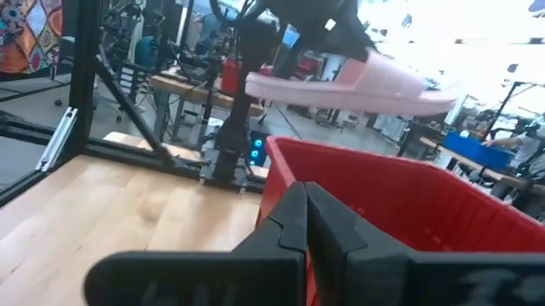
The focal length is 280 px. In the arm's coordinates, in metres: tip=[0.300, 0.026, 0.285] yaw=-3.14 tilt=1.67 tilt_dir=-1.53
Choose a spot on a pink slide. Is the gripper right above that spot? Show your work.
Pink slide: at (375, 87)
Going straight down, the gripper lands: below the image
Gap right in the image ~ 0.087 m
Gap up in the image ~ 0.215 m
Image right, in the arm's axes = (cos(yaw), sin(yaw)) = (cos(-3.14), sin(-3.14)) = (-1.000, -0.002)
Image up, in the arm's axes = (-sin(yaw), cos(yaw)) = (0.002, -1.000)
Move = gap right * image right + gap up * image up = 0.087 * (-1.000, -0.002) + 0.215 * (0.002, -1.000) = (-0.087, -0.215) m
New position = tip + move = (0.300, 0.026) + (-0.087, -0.215) = (0.213, -0.189) m
Distance to move = sqrt((-0.087)**2 + (-0.215)**2) = 0.232 m
Lined up (within 0.02 m)? 0.232 >= 0.02, so no
